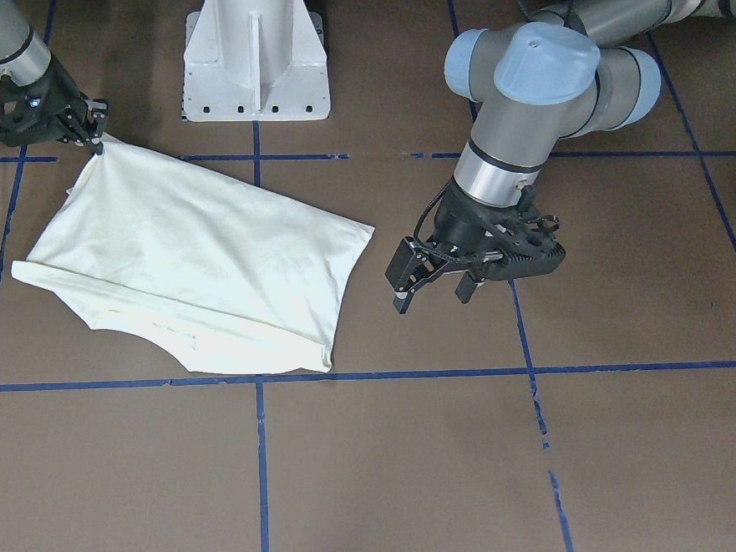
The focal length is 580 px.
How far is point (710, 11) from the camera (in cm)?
76.2
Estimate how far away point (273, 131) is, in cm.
102.4
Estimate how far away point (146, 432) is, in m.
0.791
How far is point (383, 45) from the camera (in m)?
1.127
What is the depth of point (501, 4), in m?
1.189
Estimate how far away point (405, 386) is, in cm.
83.9
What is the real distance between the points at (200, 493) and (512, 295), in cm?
55.6
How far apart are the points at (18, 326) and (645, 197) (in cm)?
105.2
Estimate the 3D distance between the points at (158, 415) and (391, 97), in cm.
70.5
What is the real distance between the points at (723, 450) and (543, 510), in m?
0.288
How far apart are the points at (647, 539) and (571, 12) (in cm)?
67.0
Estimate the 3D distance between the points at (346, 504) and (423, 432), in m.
0.149
